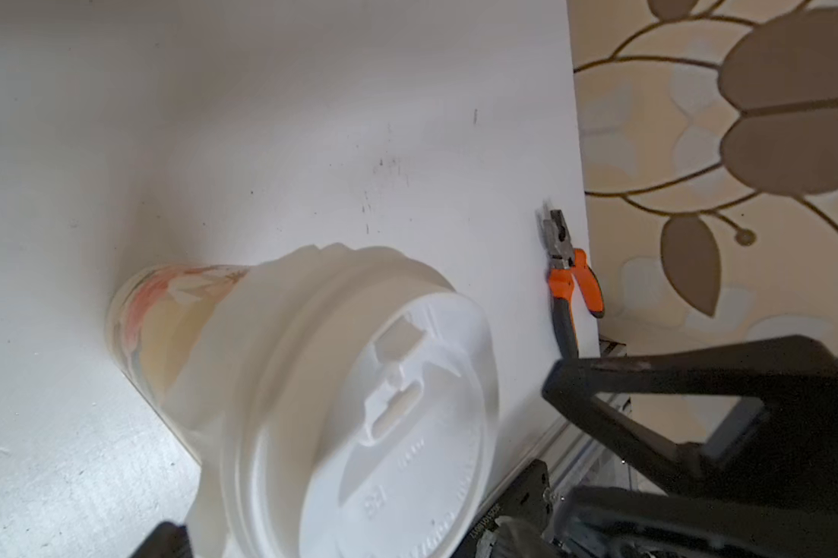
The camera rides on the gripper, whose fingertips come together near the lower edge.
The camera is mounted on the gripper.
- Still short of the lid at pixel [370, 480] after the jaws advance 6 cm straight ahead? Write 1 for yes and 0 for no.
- 0
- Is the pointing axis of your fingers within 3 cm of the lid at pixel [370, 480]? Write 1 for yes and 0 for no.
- 1
